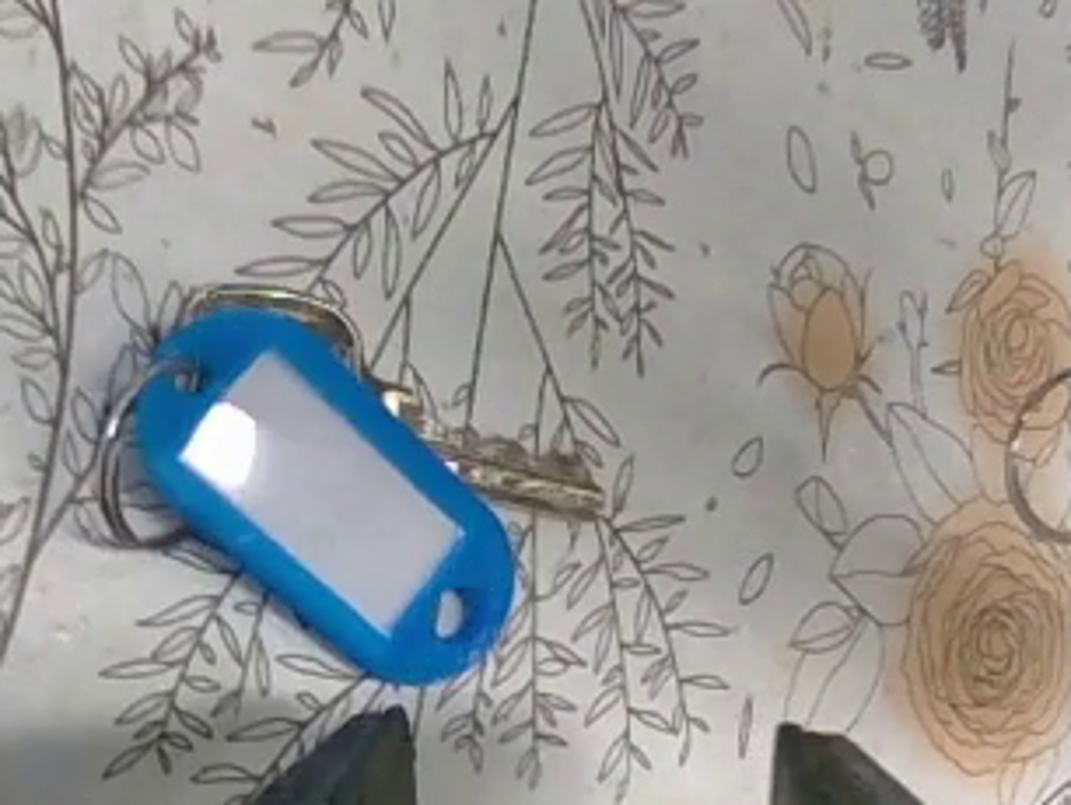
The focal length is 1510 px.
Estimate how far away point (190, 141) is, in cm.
15.0
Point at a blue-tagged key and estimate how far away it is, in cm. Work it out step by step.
Pixel: (295, 474)
Endpoints: (159, 344), (486, 650)
Size in pixels = sqrt((486 - 159)^2 + (650 - 344)^2) = 448 px
Real size: about 4.7 cm
Distance = focal length * real size / size in pixels = 1510 * 4.7 / 448 = 15.8 cm
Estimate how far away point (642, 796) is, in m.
0.185
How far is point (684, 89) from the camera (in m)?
0.184
